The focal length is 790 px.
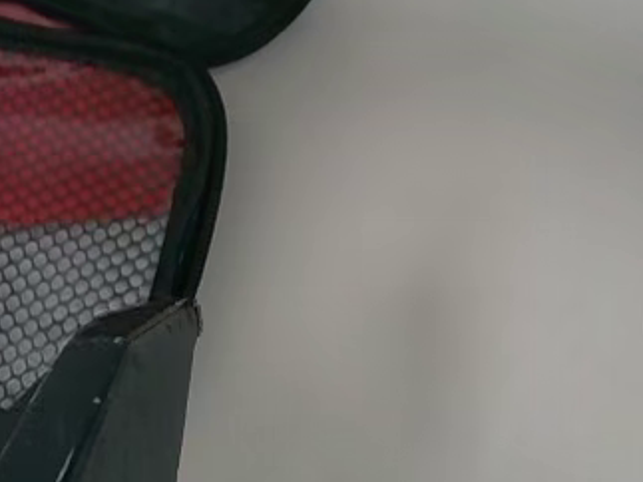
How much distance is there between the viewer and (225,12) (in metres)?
0.23

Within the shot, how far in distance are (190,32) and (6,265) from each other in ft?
0.28

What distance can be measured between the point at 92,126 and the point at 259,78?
48mm

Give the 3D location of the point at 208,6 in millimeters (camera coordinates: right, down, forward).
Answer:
(-33, -69, 234)

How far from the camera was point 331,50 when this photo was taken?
23.2 cm

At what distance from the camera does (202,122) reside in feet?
0.70

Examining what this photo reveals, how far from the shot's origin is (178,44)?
0.748ft

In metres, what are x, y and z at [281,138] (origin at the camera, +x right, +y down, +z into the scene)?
(-0.011, -0.028, 0.217)

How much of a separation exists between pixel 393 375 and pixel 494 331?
1.02 inches

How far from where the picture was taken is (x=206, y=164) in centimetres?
20.5

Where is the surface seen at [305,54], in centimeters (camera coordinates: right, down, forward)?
(-0.4, -5.4, 23.2)

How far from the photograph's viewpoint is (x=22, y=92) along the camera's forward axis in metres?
0.22

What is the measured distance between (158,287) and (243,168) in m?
0.04

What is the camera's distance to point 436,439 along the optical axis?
0.552ft

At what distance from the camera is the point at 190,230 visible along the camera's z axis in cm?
19.7

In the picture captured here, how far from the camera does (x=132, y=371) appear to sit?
0.247ft
